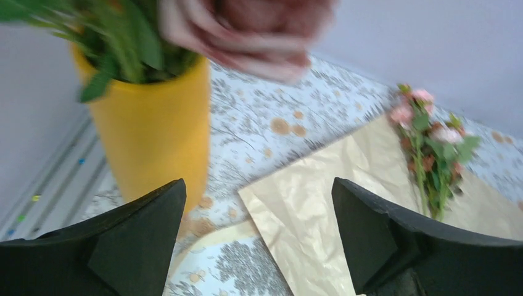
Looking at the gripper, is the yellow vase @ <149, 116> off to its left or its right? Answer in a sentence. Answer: To grasp the yellow vase @ <149, 116>, the jaws have to slide left.
